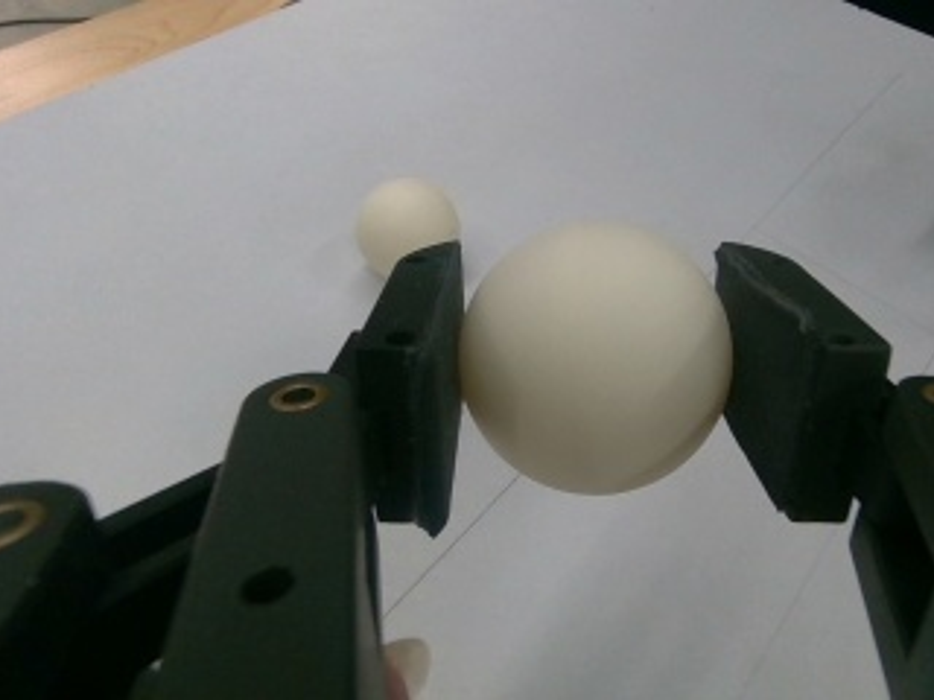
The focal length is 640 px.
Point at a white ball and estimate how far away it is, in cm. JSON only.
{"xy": [596, 357], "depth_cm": 9.4}
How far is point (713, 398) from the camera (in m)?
0.101
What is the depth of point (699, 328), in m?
0.099
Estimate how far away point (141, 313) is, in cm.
23.9
